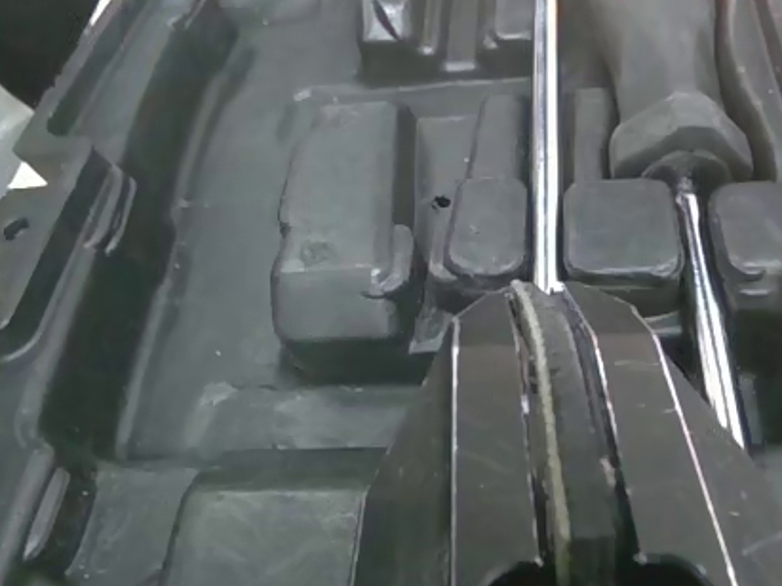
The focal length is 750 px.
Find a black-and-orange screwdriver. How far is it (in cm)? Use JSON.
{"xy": [676, 136], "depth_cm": 12.5}
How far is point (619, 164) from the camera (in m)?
0.127
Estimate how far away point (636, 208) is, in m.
0.120
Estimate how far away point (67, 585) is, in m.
0.104
